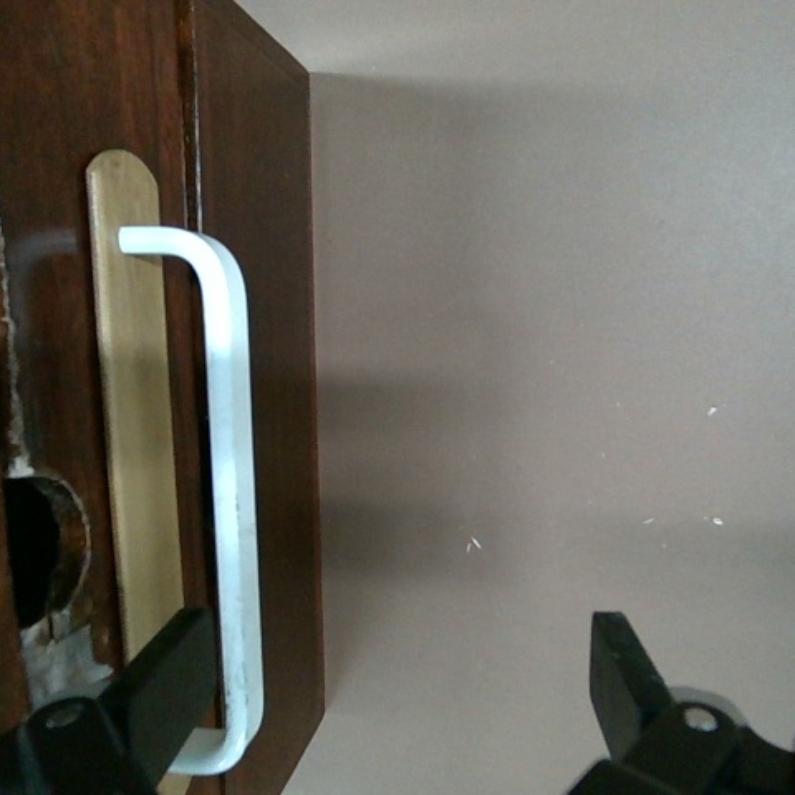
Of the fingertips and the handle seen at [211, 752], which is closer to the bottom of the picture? The handle seen at [211, 752].
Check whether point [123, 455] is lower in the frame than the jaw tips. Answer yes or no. No.
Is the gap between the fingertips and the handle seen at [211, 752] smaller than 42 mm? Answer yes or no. No.
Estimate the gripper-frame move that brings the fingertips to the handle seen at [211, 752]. Left: 61 mm, then down: 48 mm, then forward: 28 mm.
